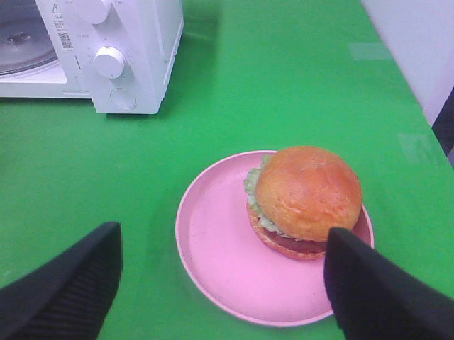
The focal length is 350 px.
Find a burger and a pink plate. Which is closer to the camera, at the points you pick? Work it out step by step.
Burger: pixel (306, 200), depth ≈ 31.7 cm
Pink plate: pixel (213, 241), depth ≈ 38.5 cm
Comparison: 31.7 < 38.5
Closer to the camera: burger
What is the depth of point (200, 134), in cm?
50.6
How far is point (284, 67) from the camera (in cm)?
61.8
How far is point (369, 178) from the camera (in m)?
0.444
